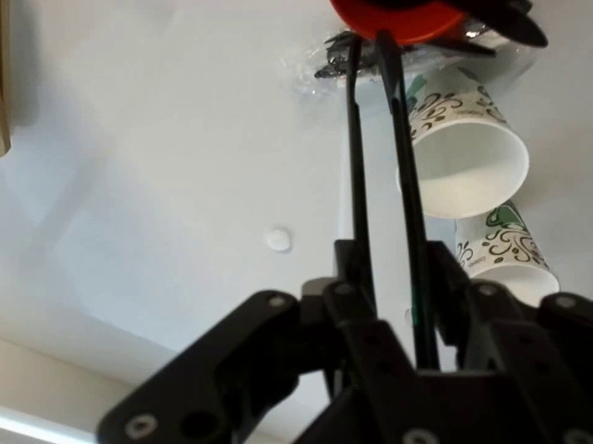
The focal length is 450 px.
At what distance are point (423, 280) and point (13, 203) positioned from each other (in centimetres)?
56.3

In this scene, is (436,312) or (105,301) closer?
(436,312)

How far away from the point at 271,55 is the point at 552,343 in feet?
1.116

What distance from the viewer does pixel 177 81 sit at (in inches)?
16.19

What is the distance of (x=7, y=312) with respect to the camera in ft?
2.515

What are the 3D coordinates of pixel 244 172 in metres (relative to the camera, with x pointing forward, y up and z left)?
(0.482, 0.052, 0.055)

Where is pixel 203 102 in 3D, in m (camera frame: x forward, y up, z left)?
(0.424, 0.111, 0.086)

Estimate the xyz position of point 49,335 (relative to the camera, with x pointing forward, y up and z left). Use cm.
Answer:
(81.1, -20.2, 43.6)

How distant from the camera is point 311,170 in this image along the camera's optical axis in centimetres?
46.9

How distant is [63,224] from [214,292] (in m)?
0.215

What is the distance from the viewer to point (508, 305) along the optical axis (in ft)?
0.391

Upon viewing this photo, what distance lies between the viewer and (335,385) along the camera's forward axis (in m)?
0.110

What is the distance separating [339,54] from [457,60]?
9.2 cm

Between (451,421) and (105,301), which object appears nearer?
(451,421)

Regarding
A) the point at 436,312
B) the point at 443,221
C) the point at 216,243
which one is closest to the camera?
the point at 436,312

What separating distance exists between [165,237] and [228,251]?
80 mm

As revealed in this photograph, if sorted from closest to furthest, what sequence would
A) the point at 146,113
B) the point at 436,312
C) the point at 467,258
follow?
the point at 436,312 → the point at 467,258 → the point at 146,113

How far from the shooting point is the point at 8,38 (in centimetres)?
39.5

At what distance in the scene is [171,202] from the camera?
20.80 inches

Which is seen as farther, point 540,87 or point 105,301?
point 105,301

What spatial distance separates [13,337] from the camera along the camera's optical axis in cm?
82.9

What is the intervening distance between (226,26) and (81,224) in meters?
0.338

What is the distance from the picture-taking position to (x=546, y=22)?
1.119 feet
